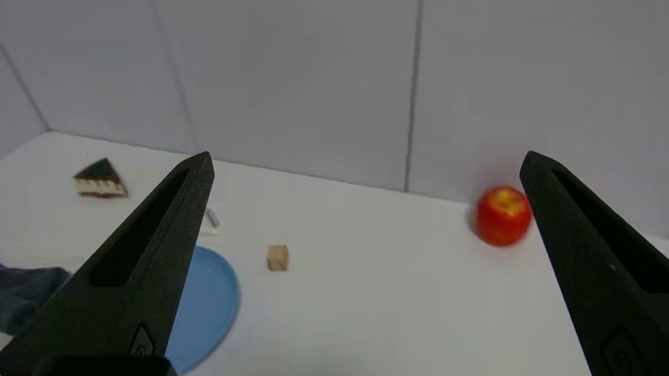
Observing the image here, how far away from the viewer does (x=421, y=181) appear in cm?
64.8

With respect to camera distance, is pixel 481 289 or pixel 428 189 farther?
pixel 428 189

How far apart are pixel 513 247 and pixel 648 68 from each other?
0.889ft

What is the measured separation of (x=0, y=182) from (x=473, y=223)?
2.803ft

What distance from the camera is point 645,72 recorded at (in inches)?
17.70

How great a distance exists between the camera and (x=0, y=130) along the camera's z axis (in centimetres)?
80.1

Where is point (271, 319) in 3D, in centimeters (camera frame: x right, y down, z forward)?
(-7.8, 16.4, 50.4)

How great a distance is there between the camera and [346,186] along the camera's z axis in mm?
698

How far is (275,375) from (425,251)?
26.3cm

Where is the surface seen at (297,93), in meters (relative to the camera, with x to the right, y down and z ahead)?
(-0.057, -0.145, 0.619)

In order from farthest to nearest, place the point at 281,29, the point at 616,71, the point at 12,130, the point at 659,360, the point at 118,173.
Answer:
the point at 12,130, the point at 118,173, the point at 281,29, the point at 616,71, the point at 659,360

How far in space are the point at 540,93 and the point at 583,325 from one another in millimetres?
487

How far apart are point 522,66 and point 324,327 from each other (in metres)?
0.40

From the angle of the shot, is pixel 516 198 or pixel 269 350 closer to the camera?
pixel 269 350

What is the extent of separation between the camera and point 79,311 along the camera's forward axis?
6.7cm

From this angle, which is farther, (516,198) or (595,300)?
(516,198)

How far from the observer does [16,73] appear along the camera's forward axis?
80.1cm

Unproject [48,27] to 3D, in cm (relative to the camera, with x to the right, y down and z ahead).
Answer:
(-50.4, -28.3, 69.8)

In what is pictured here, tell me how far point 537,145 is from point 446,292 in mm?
234

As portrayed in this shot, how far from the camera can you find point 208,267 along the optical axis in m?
0.55

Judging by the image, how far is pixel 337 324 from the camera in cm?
49.6

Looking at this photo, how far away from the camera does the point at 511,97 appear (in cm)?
51.7

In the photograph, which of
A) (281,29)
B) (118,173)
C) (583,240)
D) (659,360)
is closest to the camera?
(659,360)
